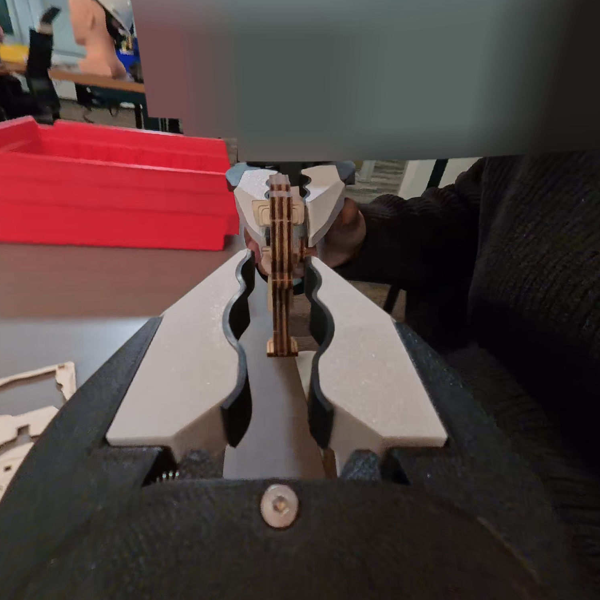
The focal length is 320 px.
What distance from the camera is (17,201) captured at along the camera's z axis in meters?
0.320

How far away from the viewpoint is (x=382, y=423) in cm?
6.9

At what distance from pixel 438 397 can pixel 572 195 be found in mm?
139

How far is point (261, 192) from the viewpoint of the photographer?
0.183 m

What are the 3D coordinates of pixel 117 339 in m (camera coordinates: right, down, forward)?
(-0.155, 0.032, 0.264)

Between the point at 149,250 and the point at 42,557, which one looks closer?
the point at 42,557

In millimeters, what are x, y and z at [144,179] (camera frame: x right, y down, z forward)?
(-169, -130, 330)

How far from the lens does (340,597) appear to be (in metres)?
0.043

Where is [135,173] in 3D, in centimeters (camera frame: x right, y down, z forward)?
(-17.5, -13.4, 32.4)

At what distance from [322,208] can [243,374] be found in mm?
118

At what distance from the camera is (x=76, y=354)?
24.4 centimetres

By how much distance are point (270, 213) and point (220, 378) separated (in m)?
0.074

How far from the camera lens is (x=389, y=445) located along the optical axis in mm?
65

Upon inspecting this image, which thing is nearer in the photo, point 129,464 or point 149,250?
point 129,464

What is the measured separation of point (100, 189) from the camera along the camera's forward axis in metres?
0.328

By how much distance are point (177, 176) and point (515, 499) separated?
0.367 metres

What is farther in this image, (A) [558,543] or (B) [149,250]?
(B) [149,250]

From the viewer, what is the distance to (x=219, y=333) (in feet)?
0.289

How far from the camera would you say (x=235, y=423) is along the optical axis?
0.073 meters

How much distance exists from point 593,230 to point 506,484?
0.448 ft
